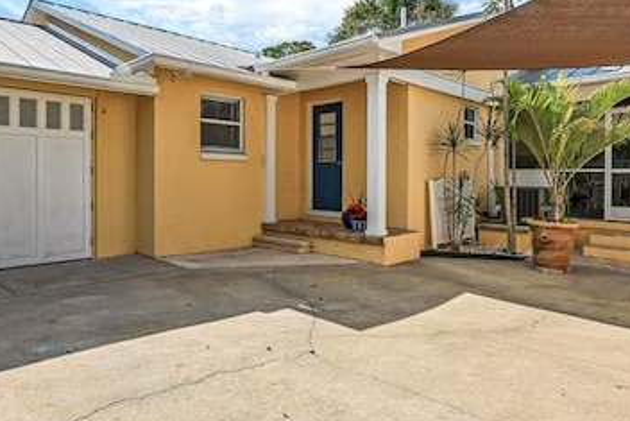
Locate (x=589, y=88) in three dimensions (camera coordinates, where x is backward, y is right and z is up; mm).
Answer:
(-9174, 4675, 2112)

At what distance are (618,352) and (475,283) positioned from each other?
2.37m

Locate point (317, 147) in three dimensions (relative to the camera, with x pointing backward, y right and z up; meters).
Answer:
(-9.48, 0.02, 1.16)

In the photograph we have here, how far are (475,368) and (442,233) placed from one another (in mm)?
5232

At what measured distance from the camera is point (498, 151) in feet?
34.5

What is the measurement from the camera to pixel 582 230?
921 centimetres

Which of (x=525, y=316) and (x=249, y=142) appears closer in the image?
(x=525, y=316)

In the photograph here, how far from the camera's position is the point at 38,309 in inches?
188

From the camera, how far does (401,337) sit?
4.30 m

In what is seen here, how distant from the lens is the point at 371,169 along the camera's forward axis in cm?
760

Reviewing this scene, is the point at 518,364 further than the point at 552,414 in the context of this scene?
Yes

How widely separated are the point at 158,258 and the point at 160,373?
4331 mm

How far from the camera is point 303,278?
6.44 metres

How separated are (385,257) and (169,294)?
3.22 m

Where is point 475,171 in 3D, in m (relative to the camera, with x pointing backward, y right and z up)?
(-9.98, 2.97, 0.77)

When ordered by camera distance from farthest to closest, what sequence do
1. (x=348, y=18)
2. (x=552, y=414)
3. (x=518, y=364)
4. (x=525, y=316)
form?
(x=348, y=18), (x=525, y=316), (x=518, y=364), (x=552, y=414)

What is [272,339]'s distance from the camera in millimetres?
4132

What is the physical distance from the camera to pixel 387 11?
20.7 metres

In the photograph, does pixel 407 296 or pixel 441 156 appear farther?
pixel 441 156

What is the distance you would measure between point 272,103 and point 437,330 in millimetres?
5461

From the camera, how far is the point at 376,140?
7557 millimetres

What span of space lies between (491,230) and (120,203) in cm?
622

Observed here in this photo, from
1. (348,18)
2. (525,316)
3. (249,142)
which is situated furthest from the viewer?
(348,18)
